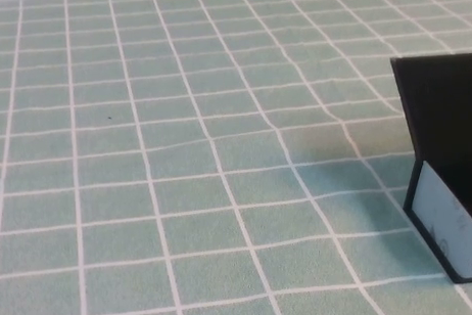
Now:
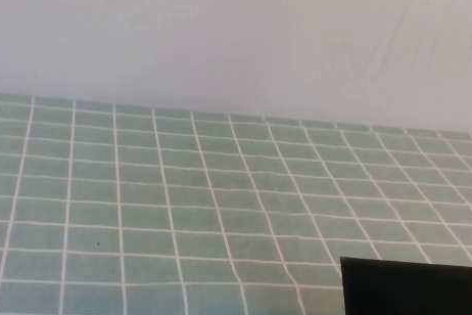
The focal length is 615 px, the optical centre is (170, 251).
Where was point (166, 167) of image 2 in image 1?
[174, 40]
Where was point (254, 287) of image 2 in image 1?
[293, 131]
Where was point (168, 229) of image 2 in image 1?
[185, 94]
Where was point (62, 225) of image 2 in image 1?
[67, 107]
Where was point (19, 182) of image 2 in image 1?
[15, 75]
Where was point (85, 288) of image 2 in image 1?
[101, 159]
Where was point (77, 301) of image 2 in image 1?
[93, 171]
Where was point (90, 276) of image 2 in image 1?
[105, 148]
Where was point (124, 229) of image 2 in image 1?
[136, 101]
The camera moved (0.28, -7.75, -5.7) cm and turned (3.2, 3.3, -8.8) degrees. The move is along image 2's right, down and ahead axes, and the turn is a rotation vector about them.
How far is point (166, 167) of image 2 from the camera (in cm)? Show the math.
Same point in image 1: (174, 40)
Lens distortion: small
Without the rotation = (174, 40) rotated by (-3.2, -3.3, 8.8) degrees = (168, 78)
Disparity in y = 78 - 167 = -89 px
Pixels from centre = 78 - 251 = -173 px
Depth = (focal length × move down - pixels from centre × move ahead) / disparity = (615 × (-7.75) - (-173) × (-5.7)) / (-89) = (-4766.25 - 986.1) / (-89) = -5752.35 / (-89) = 64.6 cm
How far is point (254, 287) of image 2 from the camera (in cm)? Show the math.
Same point in image 1: (293, 131)
Lens distortion: small
Without the rotation = (293, 131) rotated by (-3.2, -3.3, 8.8) degrees = (270, 184)
Disparity in y = 184 - 287 = -103 px
Pixels from centre = 184 - 251 = -67 px
Depth = (focal length × move down - pixels from centre × move ahead) / disparity = (615 × (-7.75) - (-67) × (-5.7)) / (-103) = (-4766.25 - 381.9) / (-103) = -5148.15 / (-103) = 50.0 cm
